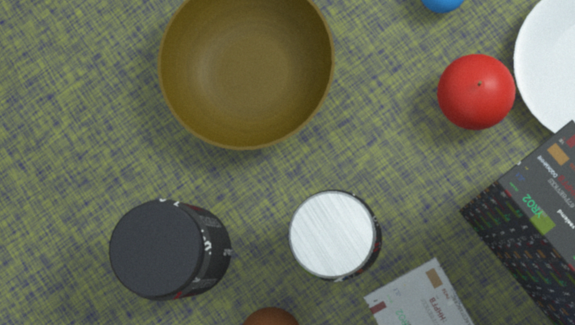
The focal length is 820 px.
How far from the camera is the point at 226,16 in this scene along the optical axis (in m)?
0.784

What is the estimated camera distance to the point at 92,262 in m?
0.788

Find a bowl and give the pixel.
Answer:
(246, 62)

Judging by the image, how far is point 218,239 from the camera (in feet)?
2.353

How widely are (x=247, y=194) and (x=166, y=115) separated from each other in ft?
0.365

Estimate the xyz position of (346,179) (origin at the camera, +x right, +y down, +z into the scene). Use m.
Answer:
(0.055, 0.015, 0.765)

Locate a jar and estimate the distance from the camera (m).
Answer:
(169, 250), 0.666 m

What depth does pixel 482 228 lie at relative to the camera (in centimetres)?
68.2

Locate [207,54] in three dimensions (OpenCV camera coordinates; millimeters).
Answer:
(-77, -104, 789)

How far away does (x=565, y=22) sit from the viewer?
0.747 meters

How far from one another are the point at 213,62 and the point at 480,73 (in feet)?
0.832

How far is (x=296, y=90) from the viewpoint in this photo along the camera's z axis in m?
0.774

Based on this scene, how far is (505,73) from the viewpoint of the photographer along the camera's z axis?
0.705m

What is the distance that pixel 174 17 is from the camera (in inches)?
29.79
